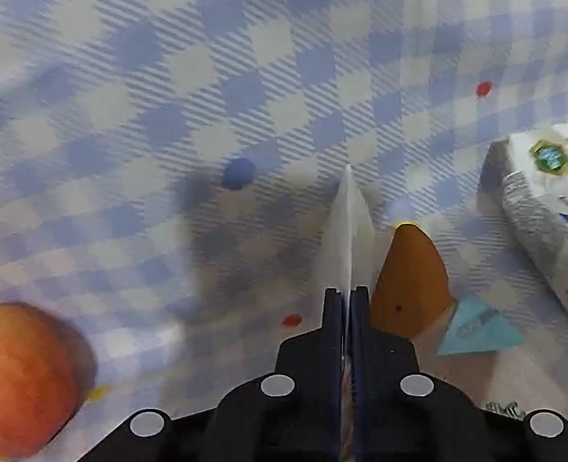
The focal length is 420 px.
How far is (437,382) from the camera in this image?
0.08 meters

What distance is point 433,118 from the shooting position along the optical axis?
7.28 inches

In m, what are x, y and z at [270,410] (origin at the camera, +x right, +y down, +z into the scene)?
(-0.003, 0.034, 0.074)

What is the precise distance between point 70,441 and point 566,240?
242 mm

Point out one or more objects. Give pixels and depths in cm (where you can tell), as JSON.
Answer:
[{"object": "red apple", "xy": [1, 382]}, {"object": "small blue paper scrap", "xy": [479, 328], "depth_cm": 14.3}, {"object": "crumpled orange-and-white wrapper", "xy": [350, 226], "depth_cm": 13.8}]

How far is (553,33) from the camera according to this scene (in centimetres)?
16.9

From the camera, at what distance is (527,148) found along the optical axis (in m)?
0.18

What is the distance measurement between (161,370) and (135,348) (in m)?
0.02

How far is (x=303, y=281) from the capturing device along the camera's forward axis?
20.8 cm

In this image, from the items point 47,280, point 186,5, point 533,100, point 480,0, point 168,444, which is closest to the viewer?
point 168,444

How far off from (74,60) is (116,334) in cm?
13.9

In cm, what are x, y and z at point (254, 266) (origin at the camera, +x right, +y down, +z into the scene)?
(-1.4, 1.7, 19.8)

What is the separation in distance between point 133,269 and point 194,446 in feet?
0.39

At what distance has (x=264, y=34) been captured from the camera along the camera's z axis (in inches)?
5.26

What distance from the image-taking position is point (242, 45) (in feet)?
0.44

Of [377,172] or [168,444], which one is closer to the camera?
[168,444]

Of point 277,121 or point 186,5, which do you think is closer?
point 186,5

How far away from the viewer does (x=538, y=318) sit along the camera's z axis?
14.9 centimetres
